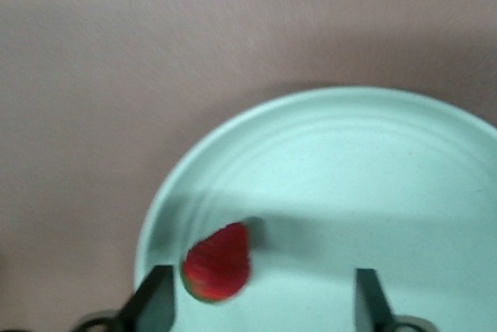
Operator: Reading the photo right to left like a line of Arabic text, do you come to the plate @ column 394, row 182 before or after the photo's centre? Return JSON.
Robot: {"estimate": "before"}
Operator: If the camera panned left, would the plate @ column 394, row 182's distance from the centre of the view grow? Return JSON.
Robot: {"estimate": "yes"}
